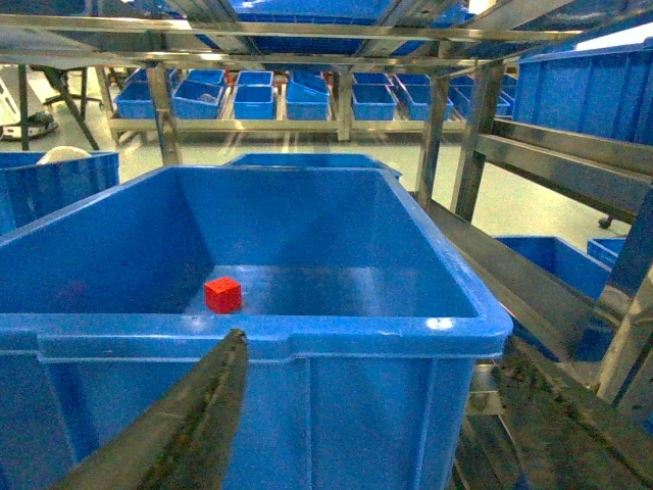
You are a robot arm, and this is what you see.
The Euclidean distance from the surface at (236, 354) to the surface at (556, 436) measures 6.5cm.
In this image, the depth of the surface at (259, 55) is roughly 77.9cm.
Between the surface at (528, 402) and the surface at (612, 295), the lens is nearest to the surface at (528, 402).
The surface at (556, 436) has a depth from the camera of 7.6cm.
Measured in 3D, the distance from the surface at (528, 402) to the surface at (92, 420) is 23.7cm.
